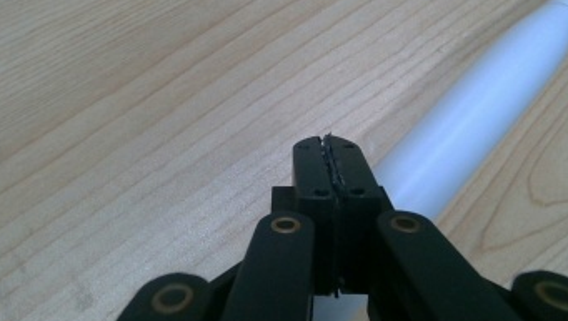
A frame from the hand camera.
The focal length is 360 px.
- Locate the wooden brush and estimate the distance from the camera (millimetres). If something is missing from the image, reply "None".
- None
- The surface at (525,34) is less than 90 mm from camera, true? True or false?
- false
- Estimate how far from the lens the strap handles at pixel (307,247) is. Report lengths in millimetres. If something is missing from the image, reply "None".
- None
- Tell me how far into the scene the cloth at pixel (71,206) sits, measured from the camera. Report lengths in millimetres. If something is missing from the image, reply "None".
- None
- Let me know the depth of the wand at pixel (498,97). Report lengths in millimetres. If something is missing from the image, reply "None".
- 134 mm
